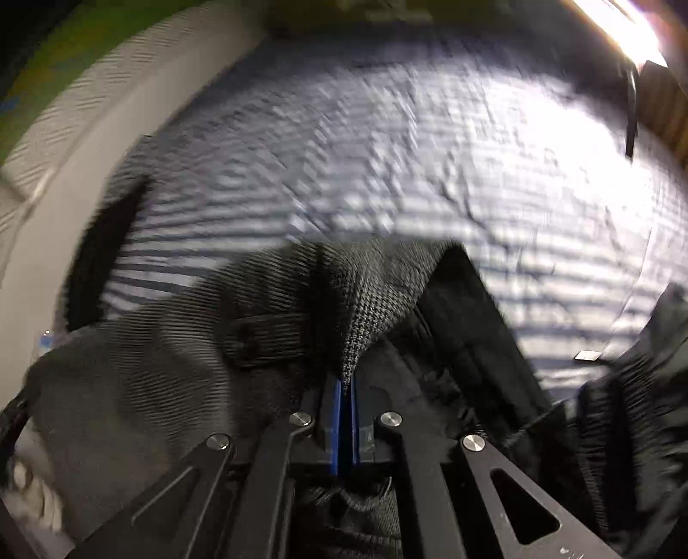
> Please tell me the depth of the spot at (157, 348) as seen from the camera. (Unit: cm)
Along the camera's viewing axis, the spot at (157, 348) is 13.8 cm out.
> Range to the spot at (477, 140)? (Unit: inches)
Seen from the camera, the spot at (477, 140) lies at a depth of 8.0 in.
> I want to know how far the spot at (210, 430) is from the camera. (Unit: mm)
From where the picture was taken, the spot at (210, 430) is about 128 mm away.
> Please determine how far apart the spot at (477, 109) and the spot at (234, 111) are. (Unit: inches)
A string stretched from the spot at (477, 109) to the spot at (234, 111) would measure 15.9 in.
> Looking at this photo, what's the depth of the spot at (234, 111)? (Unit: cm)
In camera coordinates, the spot at (234, 111) has a depth of 37.0 cm.
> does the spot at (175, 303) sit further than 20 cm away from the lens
no
